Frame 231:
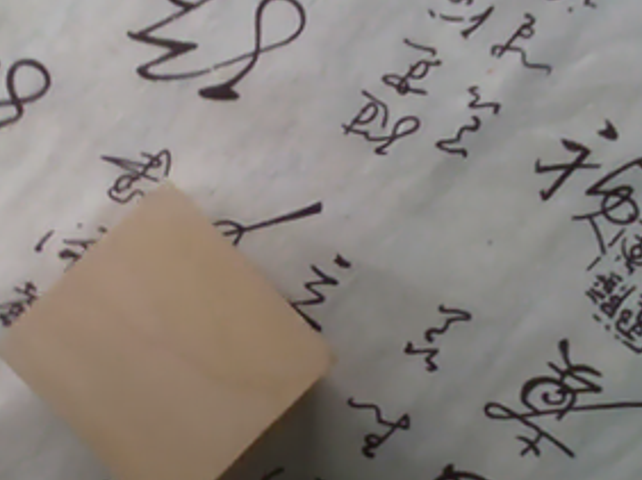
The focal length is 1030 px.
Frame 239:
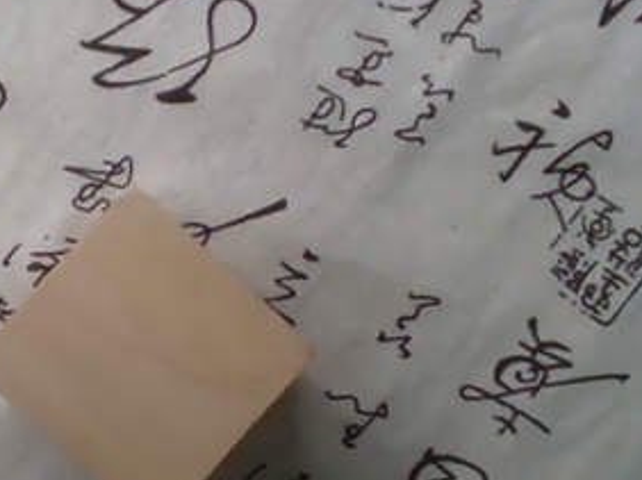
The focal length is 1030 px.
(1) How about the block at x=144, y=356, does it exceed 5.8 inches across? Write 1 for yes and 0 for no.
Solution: 0
